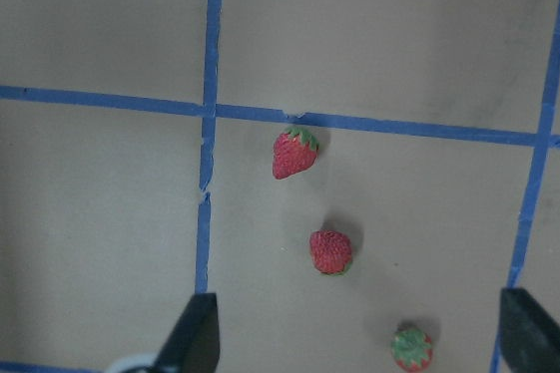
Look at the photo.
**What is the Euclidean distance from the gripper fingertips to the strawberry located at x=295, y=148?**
Distance is 16.4 centimeters.

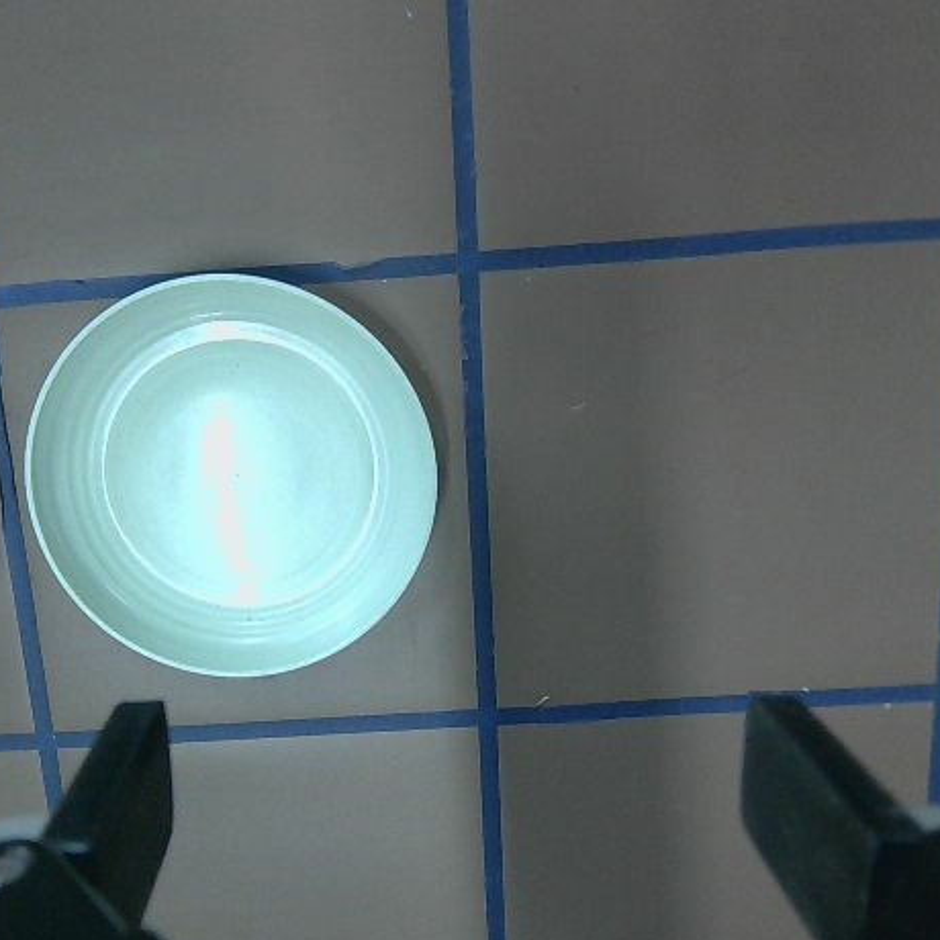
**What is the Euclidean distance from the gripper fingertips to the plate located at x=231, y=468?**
Distance is 33.0 centimeters.

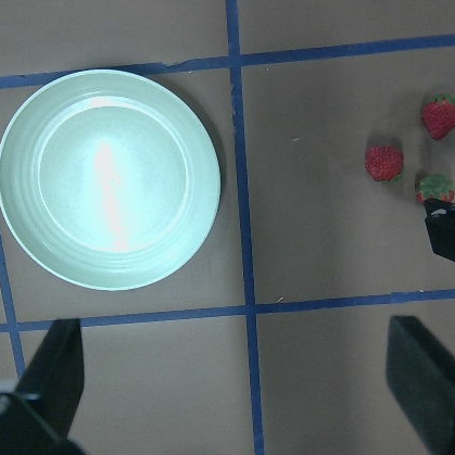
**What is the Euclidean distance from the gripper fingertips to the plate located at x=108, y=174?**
Distance is 32.3 centimeters.

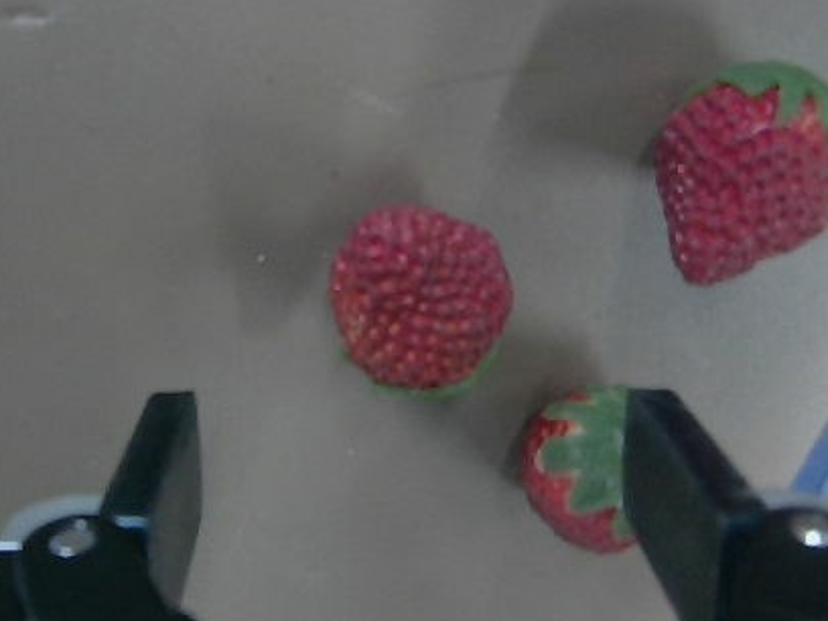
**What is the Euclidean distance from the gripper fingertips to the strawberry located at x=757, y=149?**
Distance is 7.3 centimeters.

